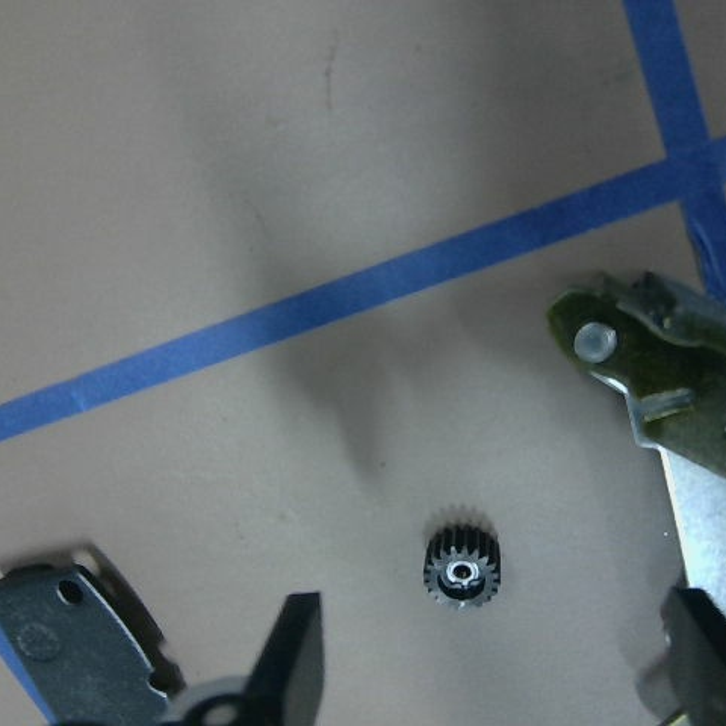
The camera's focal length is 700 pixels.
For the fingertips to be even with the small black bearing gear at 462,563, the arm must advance 1.4 in.
